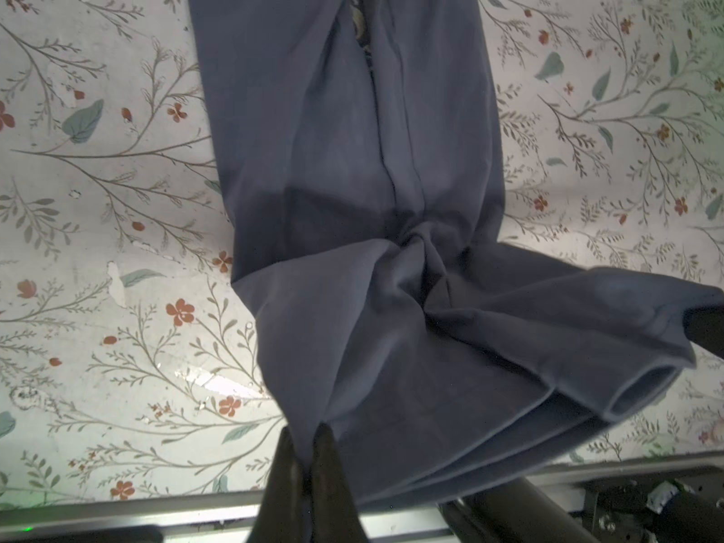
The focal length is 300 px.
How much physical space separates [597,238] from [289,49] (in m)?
0.324

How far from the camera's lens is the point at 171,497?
0.210 meters

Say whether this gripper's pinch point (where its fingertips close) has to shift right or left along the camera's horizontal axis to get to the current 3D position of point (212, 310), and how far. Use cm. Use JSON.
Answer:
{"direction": "left", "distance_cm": 9.4}

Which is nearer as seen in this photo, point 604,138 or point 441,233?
point 441,233

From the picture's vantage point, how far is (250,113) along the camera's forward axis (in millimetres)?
207

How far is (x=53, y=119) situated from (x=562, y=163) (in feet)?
1.336

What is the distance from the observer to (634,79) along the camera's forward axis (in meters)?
0.336

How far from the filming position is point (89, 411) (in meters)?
0.185

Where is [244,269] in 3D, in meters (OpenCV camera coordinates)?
(-0.085, -0.002, 0.207)

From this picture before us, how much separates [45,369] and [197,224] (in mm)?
137

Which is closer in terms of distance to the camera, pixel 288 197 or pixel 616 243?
pixel 288 197

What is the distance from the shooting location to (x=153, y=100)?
18.7 cm

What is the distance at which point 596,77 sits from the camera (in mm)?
320

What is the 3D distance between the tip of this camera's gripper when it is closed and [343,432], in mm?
47

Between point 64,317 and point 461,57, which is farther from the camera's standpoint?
point 461,57

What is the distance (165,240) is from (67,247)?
6.2cm

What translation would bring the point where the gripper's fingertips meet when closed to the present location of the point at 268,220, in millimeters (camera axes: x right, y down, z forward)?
(-52, -85, 120)

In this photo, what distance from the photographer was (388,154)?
0.243 m

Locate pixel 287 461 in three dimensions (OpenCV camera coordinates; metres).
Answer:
(-0.018, 0.043, 0.071)

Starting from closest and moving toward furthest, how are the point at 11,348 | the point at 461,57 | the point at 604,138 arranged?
the point at 11,348 < the point at 461,57 < the point at 604,138

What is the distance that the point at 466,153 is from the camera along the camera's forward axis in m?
0.267

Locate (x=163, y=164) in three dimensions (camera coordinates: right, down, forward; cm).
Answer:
(-13.9, -7.0, 19.2)

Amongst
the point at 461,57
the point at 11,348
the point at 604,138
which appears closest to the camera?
the point at 11,348

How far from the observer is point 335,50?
0.737 feet

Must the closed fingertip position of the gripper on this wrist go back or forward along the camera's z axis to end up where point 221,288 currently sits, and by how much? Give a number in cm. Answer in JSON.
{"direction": "forward", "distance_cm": 11.9}

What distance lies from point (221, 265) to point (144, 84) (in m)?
0.127

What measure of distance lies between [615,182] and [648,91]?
8.8 centimetres
